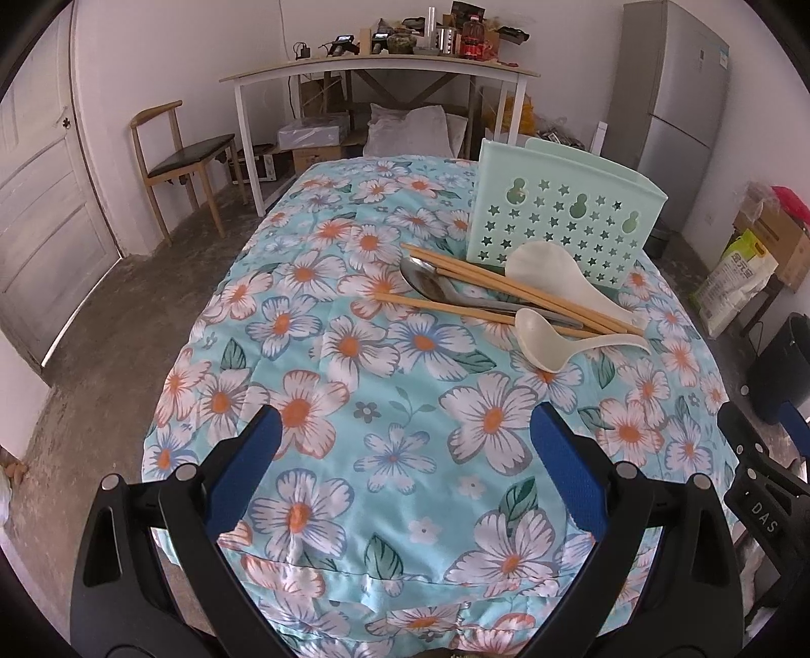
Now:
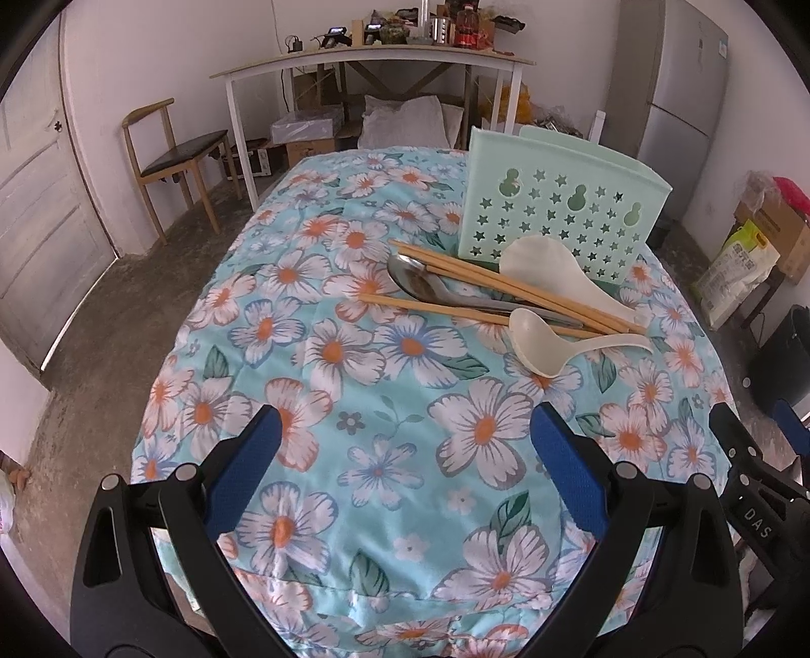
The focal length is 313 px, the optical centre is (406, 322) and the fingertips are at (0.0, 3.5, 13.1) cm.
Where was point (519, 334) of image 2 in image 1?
[524, 332]
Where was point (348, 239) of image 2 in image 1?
[362, 242]
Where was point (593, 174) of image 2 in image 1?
[594, 184]
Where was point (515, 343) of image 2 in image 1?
[520, 340]
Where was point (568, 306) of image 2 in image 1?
[569, 308]
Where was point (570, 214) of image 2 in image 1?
[572, 222]
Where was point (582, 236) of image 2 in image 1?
[583, 242]
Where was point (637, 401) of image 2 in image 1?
[635, 397]
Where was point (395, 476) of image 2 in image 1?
[410, 462]
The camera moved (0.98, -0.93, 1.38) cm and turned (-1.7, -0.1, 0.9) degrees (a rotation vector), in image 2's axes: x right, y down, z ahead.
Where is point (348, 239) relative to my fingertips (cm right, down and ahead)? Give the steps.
Same point in image 1: (362, 242)
Lens distortion: small
With the camera's turn undone = (362, 242) rotated by (1.7, 0.1, -0.9) degrees = (361, 233)
Parallax in x = 361 - 348 = 13 px
Pixels from centre = 361 - 406 = -45 px
Depth = (focal length * move right - pixels from centre * move ahead) / parallax = (313 * 0.98 - (-45) * 1.38) / 13 = (306.74 - (-62.1)) / 13 = 368.84 / 13 = 28.4 cm
Right of the camera ≈ -5.5 cm
Down from the camera ≈ -7.8 cm
Offset = (right, down, depth) - fingertips = (-5.5, -7.8, 28.4) - (0.0, 3.5, 13.1) = (-5.5, -11.3, 15.3) cm
Between the fingers? no
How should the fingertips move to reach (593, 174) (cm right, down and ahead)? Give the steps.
Same point in image 1: (594, 184)
Lens distortion: too large to triangulate
Depth by eye ≈ 19.1 cm
Right of the camera ≈ 14.6 cm
Down from the camera ≈ -11.5 cm
Offset = (right, down, depth) - fingertips = (14.6, -11.5, 19.1) - (0.0, 3.5, 13.1) = (14.6, -15.0, 6.0) cm
Between the fingers? no
